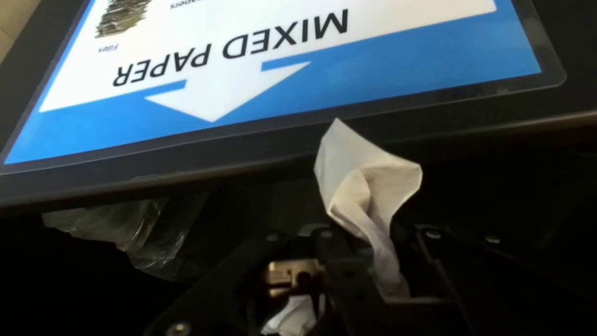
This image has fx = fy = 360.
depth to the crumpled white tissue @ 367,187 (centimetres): 14.0
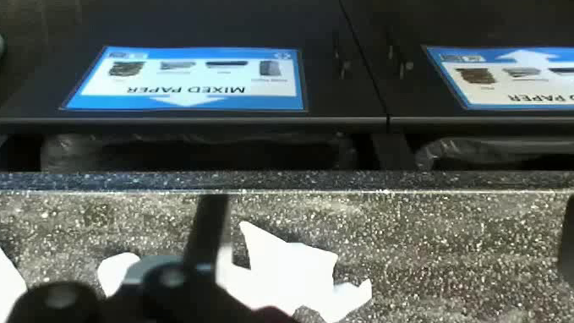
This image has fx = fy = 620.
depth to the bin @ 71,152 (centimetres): 74.5
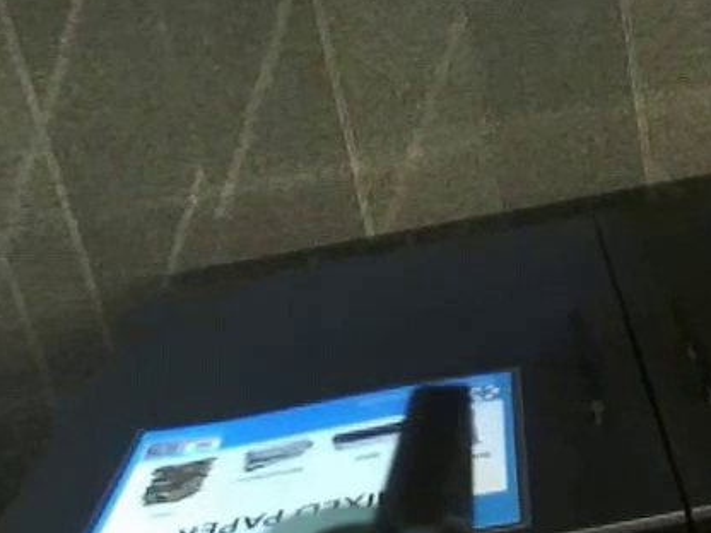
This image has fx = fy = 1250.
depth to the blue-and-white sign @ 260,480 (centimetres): 85.5
